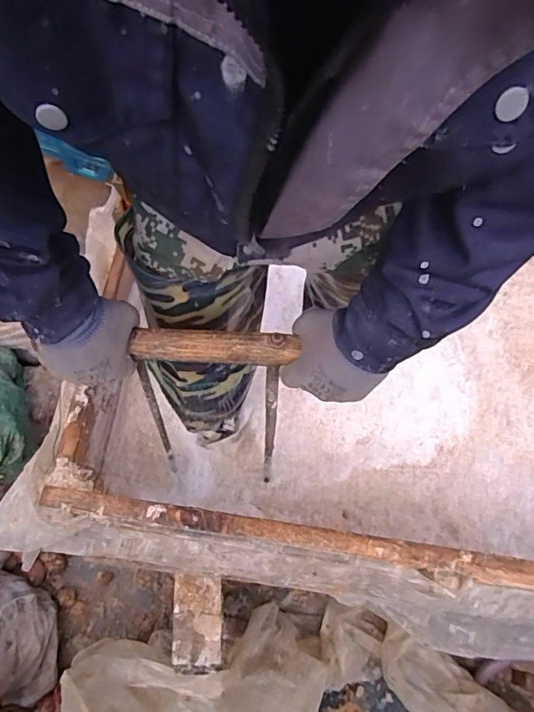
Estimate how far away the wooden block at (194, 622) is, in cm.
125.1
